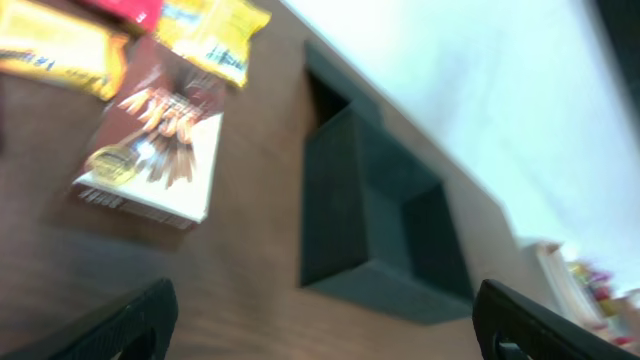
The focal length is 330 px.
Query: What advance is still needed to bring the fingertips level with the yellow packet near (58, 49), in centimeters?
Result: 14.3 centimeters
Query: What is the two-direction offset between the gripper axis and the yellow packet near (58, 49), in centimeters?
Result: left by 16.3 centimeters, up by 5.7 centimeters
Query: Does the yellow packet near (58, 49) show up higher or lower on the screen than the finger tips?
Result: higher
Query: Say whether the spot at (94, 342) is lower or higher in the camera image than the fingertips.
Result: lower
